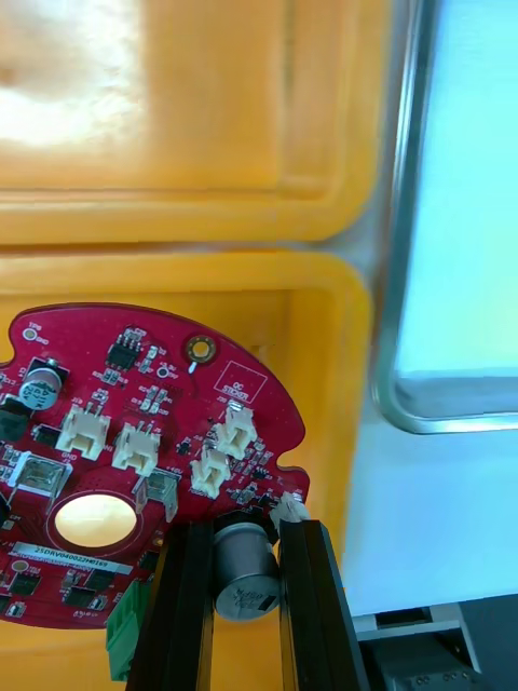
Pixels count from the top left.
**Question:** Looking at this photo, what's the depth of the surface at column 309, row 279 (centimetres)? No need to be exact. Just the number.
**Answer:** 17

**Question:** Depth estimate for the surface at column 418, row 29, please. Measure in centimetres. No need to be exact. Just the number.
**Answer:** 20

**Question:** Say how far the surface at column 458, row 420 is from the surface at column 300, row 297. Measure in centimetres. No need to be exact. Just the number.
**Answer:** 12

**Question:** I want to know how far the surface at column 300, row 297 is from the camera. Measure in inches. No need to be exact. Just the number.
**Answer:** 9

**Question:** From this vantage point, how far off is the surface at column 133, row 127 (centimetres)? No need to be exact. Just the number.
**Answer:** 20

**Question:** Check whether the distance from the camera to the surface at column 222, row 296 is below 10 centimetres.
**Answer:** No.

